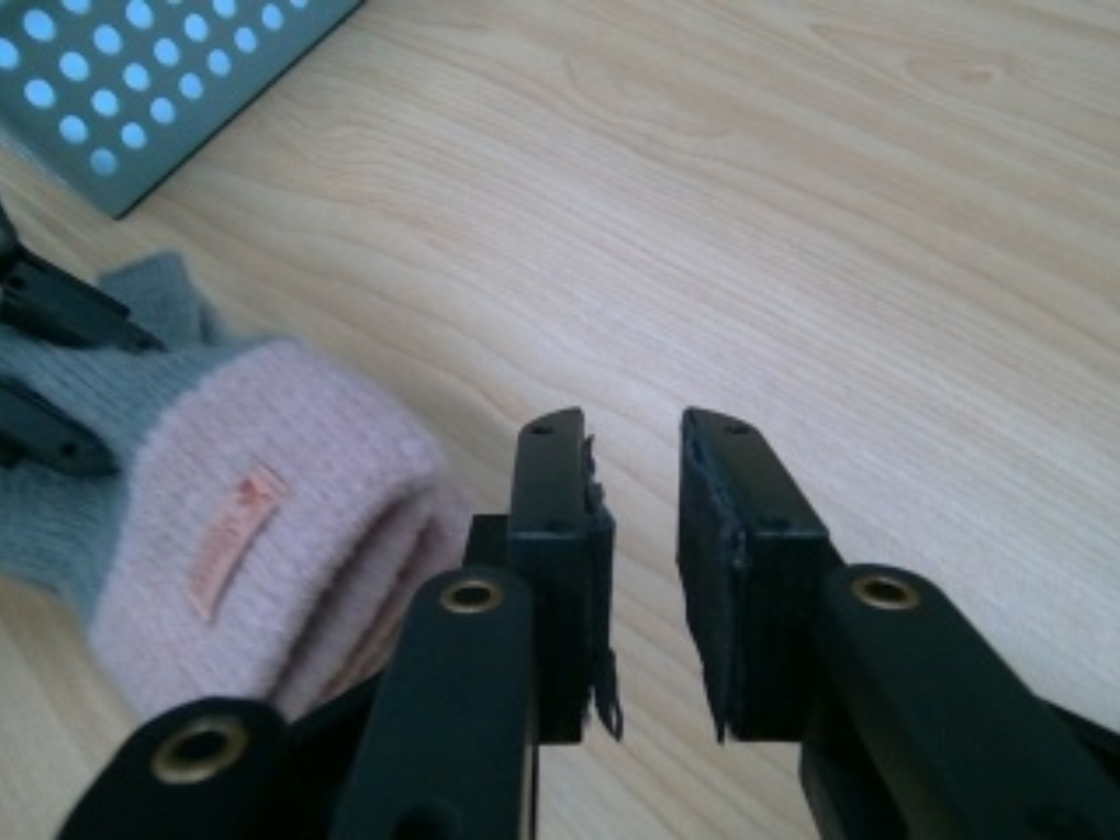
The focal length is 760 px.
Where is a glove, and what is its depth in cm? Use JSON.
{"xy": [239, 558], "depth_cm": 14.7}
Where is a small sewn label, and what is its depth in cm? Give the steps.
Pixel: (253, 498)
Edge pixels: (193, 603), (270, 474)
Size in the image = √((270 − 193)² + (603 − 474)²) = 150 px
Physical size ≈ 2.9 cm
Distance from the camera = focal length × physical size ÷ size in the image = 760 × 2.9 ÷ 150 = 14.7 cm
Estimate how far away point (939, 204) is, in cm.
23.5
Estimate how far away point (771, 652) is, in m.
0.075
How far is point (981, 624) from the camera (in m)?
0.178
